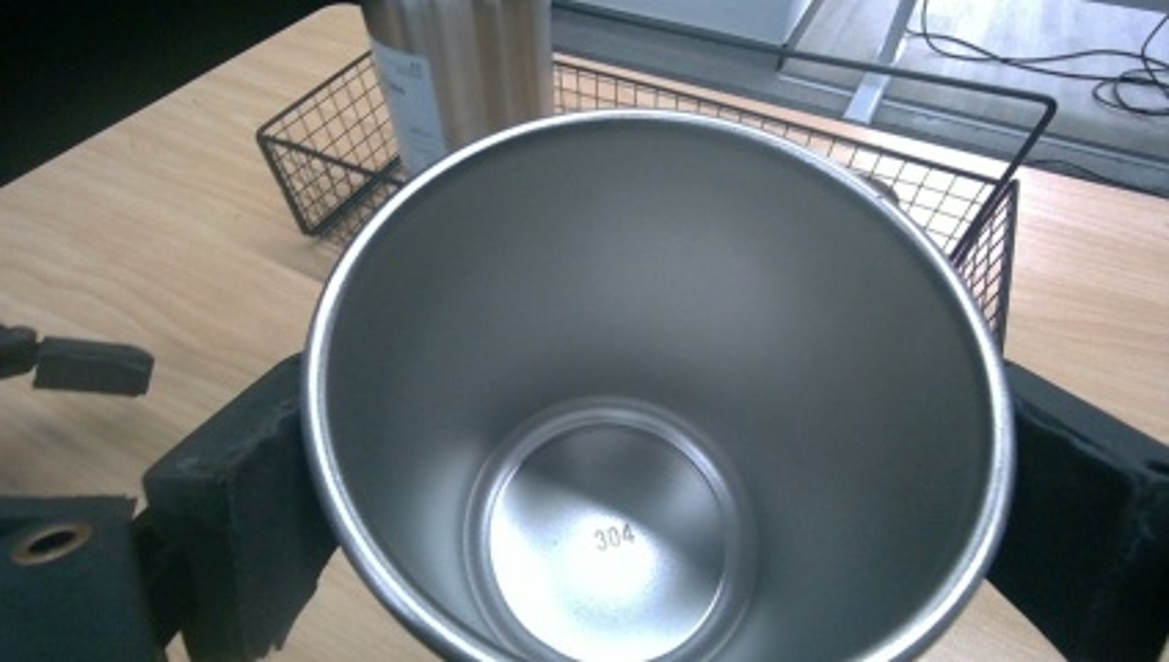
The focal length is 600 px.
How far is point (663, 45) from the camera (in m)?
1.844
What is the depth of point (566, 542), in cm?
10.5
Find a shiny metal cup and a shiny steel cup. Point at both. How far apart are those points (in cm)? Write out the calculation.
Shiny metal cup: at (461, 48), depth ≈ 25.4 cm
Shiny steel cup: at (660, 415), depth ≈ 11.8 cm
Difference in the image plane ≈ 15.2 cm
Depth difference = 25.4 - 11.8 = 13.6 cm
Distance = √(difference in the image plane² + depth difference²) = √(15.2² + 13.6²) = 20.4 cm
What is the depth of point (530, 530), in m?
0.107
